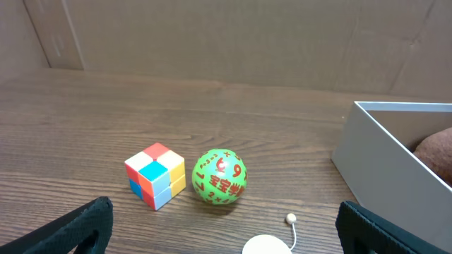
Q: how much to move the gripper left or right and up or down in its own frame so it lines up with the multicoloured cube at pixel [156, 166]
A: Left by 8.0 cm and down by 8.2 cm
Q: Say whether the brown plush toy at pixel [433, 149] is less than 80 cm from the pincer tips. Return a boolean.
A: True
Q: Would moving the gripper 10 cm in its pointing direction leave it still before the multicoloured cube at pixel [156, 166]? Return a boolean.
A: True
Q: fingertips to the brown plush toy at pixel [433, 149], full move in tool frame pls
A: Right by 27.1 cm, down by 8.4 cm and forward by 18.4 cm
